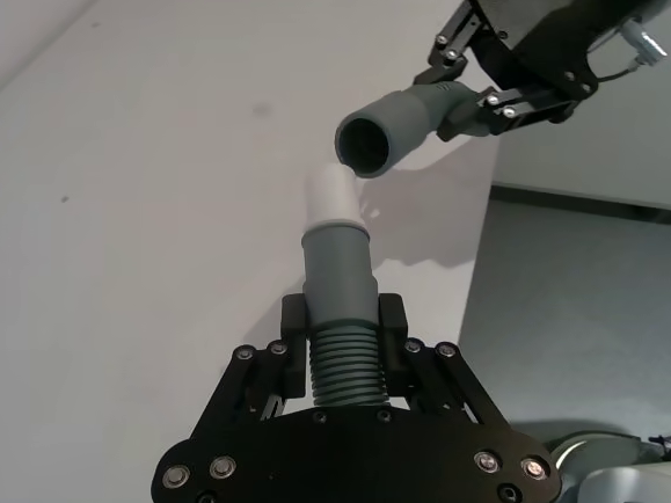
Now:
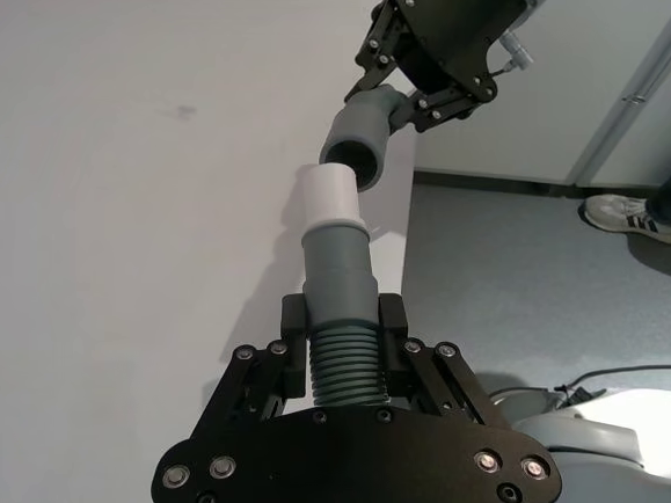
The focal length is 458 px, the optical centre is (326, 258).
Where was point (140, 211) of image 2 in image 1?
[207, 210]
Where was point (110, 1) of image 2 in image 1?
[204, 11]
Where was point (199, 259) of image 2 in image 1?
[258, 261]
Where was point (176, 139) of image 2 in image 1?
[249, 142]
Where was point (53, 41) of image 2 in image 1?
[149, 48]
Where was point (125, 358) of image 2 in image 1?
[175, 353]
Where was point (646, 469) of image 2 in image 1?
out of view
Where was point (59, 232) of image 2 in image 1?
[131, 225]
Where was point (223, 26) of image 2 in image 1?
[307, 33]
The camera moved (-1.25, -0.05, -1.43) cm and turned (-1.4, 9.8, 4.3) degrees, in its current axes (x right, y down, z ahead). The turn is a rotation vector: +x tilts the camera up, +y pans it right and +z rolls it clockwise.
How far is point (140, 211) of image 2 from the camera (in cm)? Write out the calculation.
In image 1: (207, 210)
Lens distortion: small
Corrected for the turn = (207, 210) rotated by (1.4, -9.8, -4.3) degrees = (114, 208)
Shift in x = 114 - 140 = -26 px
Pixels from centre = 114 - 326 = -212 px
Depth = (focal length * move right - pixels from centre * move ahead) / shift = (458 * (-1.25) - (-212) * (-1.43)) / (-26) = (-572.5 - 303.16) / (-26) = -875.66 / (-26) = 33.7 cm
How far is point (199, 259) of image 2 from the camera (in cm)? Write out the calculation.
In image 1: (258, 261)
Lens distortion: small
Corrected for the turn = (258, 261) rotated by (1.4, -9.8, -4.3) degrees = (175, 258)
Shift in x = 175 - 199 = -24 px
Pixels from centre = 175 - 326 = -151 px
Depth = (focal length * move right - pixels from centre * move ahead) / shift = (458 * (-1.25) - (-151) * (-1.43)) / (-24) = (-572.5 - 215.93) / (-24) = -788.43 / (-24) = 32.9 cm
